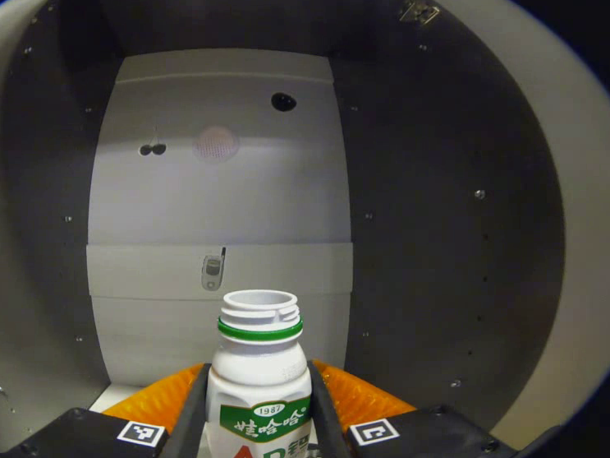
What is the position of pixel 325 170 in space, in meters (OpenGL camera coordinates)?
(0.029, 0.088, -0.344)

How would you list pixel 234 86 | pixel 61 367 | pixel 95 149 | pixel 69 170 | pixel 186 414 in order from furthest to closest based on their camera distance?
1. pixel 234 86
2. pixel 95 149
3. pixel 69 170
4. pixel 61 367
5. pixel 186 414

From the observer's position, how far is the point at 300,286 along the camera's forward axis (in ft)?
1.042

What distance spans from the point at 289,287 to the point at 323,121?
0.265 m

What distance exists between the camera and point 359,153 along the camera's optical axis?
1.048 feet

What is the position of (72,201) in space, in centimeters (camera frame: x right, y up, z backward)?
(-25.8, 3.9, -20.9)

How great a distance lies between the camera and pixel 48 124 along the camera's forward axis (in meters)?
0.142

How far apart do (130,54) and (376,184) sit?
0.453m

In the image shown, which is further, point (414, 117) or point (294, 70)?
point (294, 70)

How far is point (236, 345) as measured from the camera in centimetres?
10.0

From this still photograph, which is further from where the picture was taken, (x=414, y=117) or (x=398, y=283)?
(x=398, y=283)

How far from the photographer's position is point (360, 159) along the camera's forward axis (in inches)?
12.56

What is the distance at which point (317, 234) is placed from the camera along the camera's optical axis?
33.2cm

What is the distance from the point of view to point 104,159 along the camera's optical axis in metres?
0.255

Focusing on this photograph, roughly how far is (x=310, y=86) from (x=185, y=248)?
0.326 m

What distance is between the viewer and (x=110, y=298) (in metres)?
0.243

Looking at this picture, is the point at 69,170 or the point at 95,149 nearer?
the point at 69,170

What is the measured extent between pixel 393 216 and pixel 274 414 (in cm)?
22.5

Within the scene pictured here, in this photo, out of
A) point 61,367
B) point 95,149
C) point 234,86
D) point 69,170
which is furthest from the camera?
point 234,86

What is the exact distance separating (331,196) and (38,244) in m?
0.344

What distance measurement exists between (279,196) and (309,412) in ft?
0.876

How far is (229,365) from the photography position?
0.097 m

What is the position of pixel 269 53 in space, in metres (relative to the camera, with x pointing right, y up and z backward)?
(-0.040, 0.334, -0.345)
